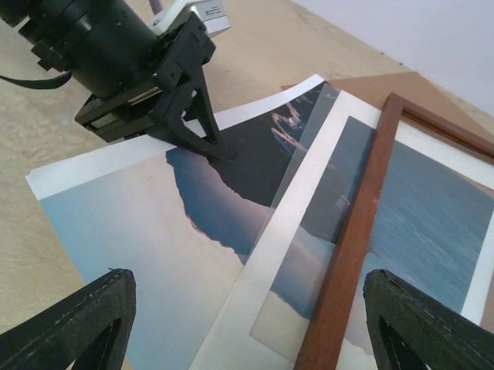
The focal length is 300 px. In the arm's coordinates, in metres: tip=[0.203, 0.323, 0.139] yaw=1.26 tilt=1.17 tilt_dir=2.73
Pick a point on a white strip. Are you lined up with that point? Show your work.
White strip: at (228, 343)
Going straight down, the gripper lands at: (201, 360)
Gap right in the image ≈ 0.016 m
Gap up in the image ≈ 0.012 m
Image right, in the arm's axes = (cos(yaw), sin(yaw)) = (cos(1.26), sin(1.26)) = (0.306, 0.952)
Image up, in the arm's axes = (-sin(yaw), cos(yaw)) = (-0.952, 0.306)
Move = gap right × image right + gap up × image up = 0.016 × (0.306, 0.952) + 0.012 × (-0.952, 0.306) = (-0.007, 0.019) m
New position = tip + move = (0.203, 0.323) + (-0.007, 0.019) = (0.196, 0.342) m
Length of the move = √((-0.007)² + 0.019²) = 0.02025 m
Lined up (within 0.02 m)? 0.02025 ≥ 0.02, so no
